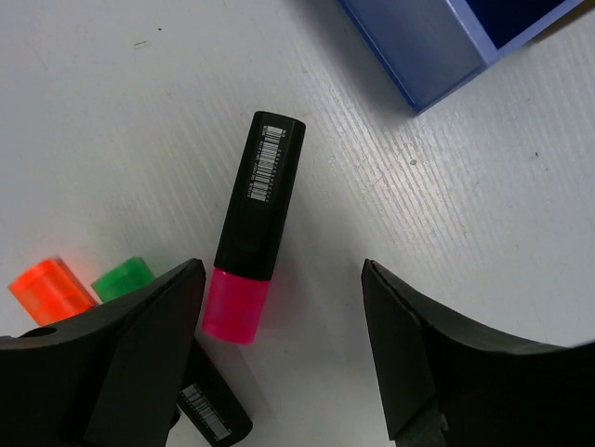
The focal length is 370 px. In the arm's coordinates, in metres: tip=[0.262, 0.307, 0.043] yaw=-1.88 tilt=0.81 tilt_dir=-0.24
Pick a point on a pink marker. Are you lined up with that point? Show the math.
Pink marker: pixel (261, 196)
Going straight down, the gripper lands at: (289, 258)
Error right in the image ~ -0.011 m
Error up in the image ~ 0.030 m
Image right, in the arm's axes = (cos(yaw), sin(yaw)) = (cos(-1.88), sin(-1.88)) = (-0.304, -0.953)
Image up, in the arm's axes = (-sin(yaw), cos(yaw)) = (0.953, -0.304)
Move = error right * image right + error up * image up = -0.011 * (-0.304, -0.953) + 0.030 * (0.953, -0.304) = (0.032, 0.001) m
New position = tip + move = (0.262, 0.307) + (0.032, 0.001) = (0.294, 0.308) m
Length of the move = sqrt(0.032**2 + 0.001**2) = 0.032 m
Lined up (within 0.02 m)? 0.032 >= 0.02, so no
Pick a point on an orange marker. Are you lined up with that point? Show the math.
Orange marker: pixel (48, 291)
Going straight down, the gripper lands at: (289, 258)
Error right in the image ~ -0.117 m
Error up in the image ~ -0.016 m
Image right, in the arm's axes = (cos(yaw), sin(yaw)) = (cos(-1.88), sin(-1.88)) = (-0.304, -0.953)
Image up, in the arm's axes = (-sin(yaw), cos(yaw)) = (0.953, -0.304)
Move = error right * image right + error up * image up = -0.117 * (-0.304, -0.953) + (-0.016) * (0.953, -0.304) = (0.020, 0.116) m
New position = tip + move = (0.262, 0.307) + (0.020, 0.116) = (0.282, 0.423) m
Length of the move = sqrt(0.020**2 + 0.116**2) = 0.118 m
Lined up (within 0.02 m)? 0.118 >= 0.02, so no
